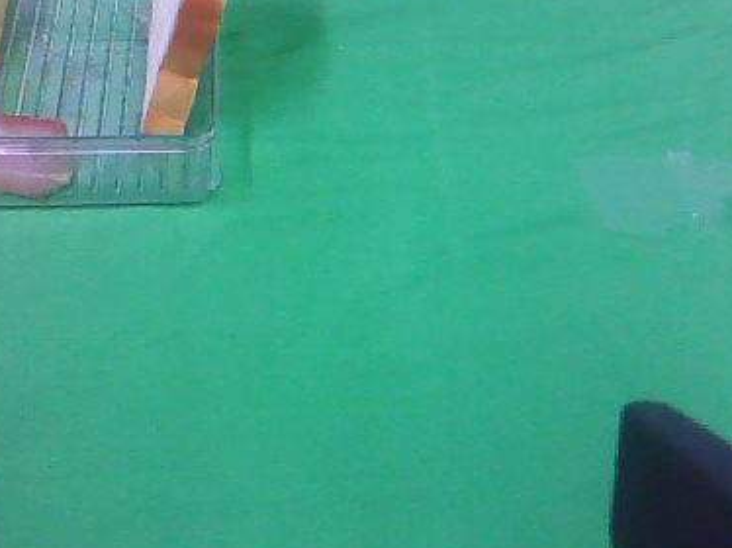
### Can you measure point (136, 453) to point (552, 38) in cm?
32.6 cm

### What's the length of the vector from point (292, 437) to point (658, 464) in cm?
28.7 cm

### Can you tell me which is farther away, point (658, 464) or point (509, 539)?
point (509, 539)

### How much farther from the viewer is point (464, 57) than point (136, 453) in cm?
15.6 cm

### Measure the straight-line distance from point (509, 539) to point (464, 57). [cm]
27.0 cm

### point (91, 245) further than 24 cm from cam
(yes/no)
yes

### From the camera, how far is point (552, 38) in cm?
54.9 cm

